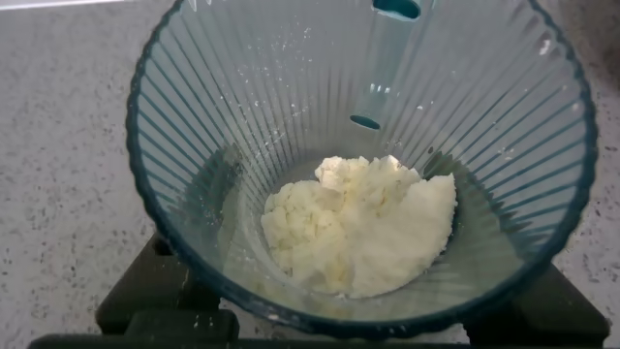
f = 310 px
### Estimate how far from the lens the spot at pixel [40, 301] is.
0.176 metres.

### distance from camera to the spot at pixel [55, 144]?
The spot at pixel [55, 144] sits about 0.234 metres away.

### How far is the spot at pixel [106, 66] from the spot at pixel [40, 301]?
Around 0.191 metres, point to point.

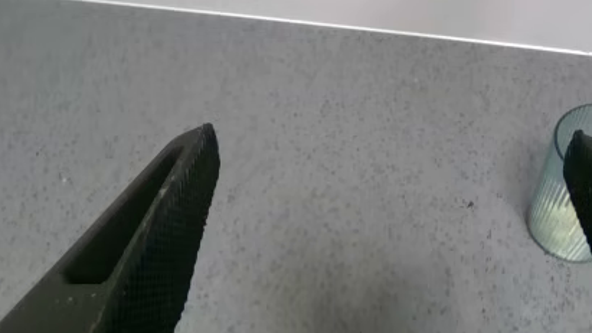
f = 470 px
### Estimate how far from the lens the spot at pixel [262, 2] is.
0.604 metres.

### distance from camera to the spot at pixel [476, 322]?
The spot at pixel [476, 322] sits about 0.342 metres away.

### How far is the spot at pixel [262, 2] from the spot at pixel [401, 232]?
Around 0.363 metres, point to point.

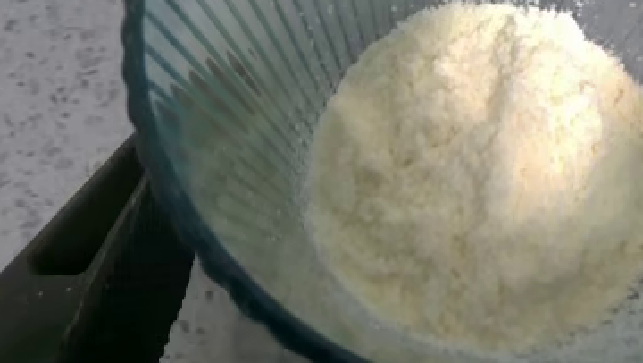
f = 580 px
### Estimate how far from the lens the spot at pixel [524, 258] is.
0.121 metres.

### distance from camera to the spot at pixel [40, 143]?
The spot at pixel [40, 143] sits about 0.179 metres away.

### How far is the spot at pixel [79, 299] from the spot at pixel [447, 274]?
Around 0.074 metres, point to point.

